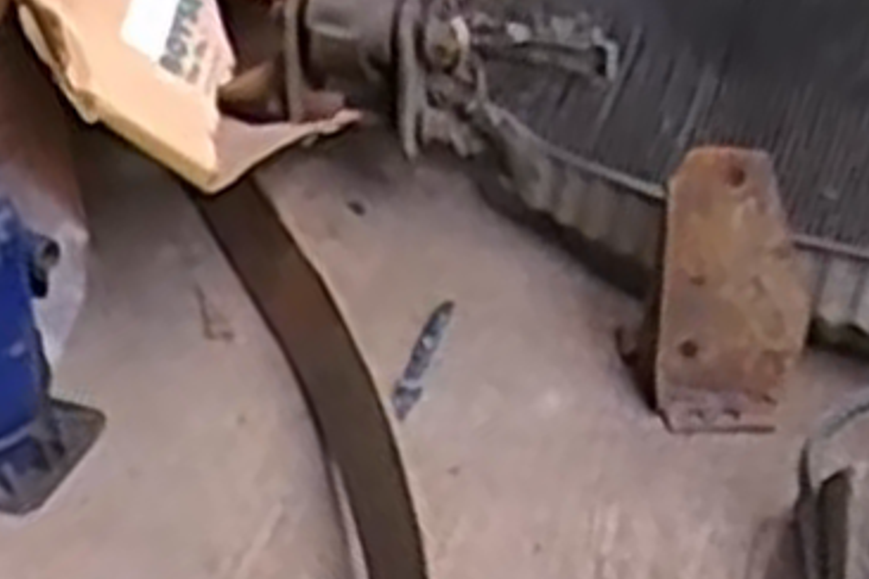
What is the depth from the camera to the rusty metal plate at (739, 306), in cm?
130.8
